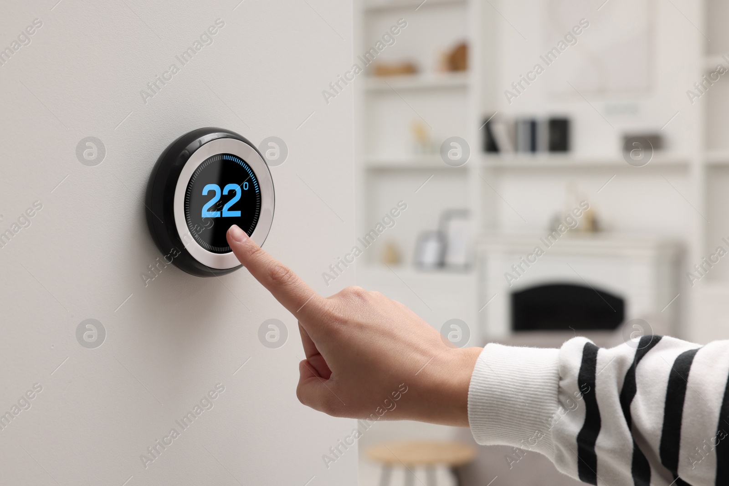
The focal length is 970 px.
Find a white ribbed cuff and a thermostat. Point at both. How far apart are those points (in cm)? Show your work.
White ribbed cuff: pixel (515, 396), depth ~ 67.5 cm
Thermostat: pixel (208, 199), depth ~ 61.9 cm
Gap in the image plane ~ 24.4 cm
Depth gap = 67.5 - 61.9 = 5.6 cm
Total distance = sqrt(gap in the image plane**2 + depth gap**2) = sqrt(24.4**2 + 5.6**2) = 25.0 cm
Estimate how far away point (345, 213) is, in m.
0.768
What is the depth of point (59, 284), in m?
0.567
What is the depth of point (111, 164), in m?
0.589
